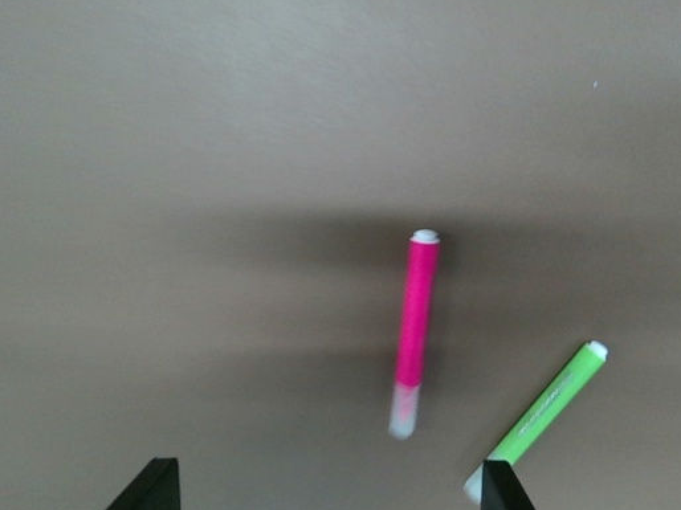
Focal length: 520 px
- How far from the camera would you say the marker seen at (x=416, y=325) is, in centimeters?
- 30.2 cm
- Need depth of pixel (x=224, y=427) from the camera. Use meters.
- 0.332 m
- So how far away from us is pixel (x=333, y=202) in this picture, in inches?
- 11.6 in
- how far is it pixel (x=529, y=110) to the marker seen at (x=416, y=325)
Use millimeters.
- 136 mm
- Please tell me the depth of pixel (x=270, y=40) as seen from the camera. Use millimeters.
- 274 mm
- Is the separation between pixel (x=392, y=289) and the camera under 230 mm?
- no
